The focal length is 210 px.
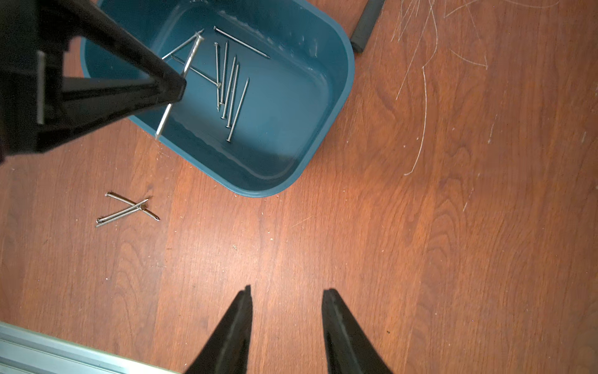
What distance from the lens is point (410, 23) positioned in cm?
23.4

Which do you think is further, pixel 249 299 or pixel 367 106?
pixel 367 106

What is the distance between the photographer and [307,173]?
0.24 m

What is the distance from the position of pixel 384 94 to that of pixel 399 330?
26.3 centimetres

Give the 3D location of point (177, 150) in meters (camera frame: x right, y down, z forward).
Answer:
(-0.104, -0.030, 0.190)

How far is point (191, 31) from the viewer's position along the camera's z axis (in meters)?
0.25

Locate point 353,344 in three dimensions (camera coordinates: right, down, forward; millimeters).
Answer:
(18, 43, 61)

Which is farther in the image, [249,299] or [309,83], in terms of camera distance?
[309,83]

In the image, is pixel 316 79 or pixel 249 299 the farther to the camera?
pixel 316 79

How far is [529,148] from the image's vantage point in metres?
0.24

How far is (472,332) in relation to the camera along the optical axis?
0.841ft

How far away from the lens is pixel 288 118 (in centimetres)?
25.3

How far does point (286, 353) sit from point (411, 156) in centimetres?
27.3

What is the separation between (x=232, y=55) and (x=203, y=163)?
0.13m

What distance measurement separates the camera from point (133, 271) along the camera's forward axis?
0.26m

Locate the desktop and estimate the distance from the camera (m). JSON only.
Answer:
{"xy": [388, 226], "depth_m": 0.248}

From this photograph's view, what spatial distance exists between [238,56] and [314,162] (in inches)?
5.74

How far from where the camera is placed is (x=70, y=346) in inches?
10.67
